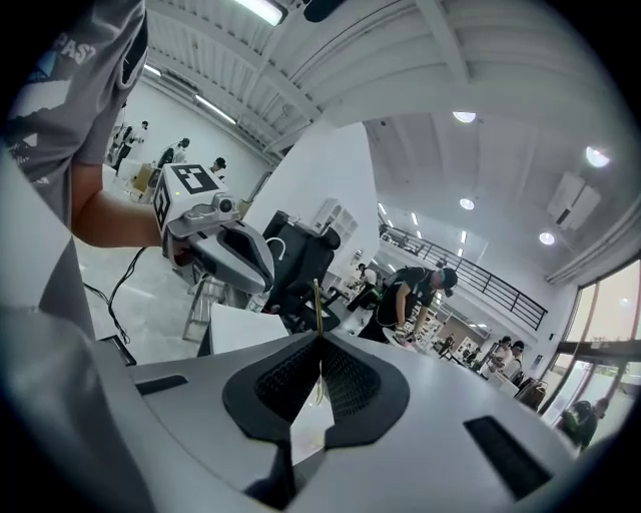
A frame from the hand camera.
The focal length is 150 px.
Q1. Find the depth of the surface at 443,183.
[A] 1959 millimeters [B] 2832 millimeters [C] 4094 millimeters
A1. C

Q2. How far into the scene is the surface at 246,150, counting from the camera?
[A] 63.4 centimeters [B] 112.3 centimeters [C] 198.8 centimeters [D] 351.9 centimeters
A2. D

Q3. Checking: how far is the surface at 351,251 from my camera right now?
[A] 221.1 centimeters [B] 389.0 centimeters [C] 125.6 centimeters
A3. B

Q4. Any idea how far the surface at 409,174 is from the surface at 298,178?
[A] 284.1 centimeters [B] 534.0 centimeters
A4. B

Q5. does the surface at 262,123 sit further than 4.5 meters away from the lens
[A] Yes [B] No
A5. B

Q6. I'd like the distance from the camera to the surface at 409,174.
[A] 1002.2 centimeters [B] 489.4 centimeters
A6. B

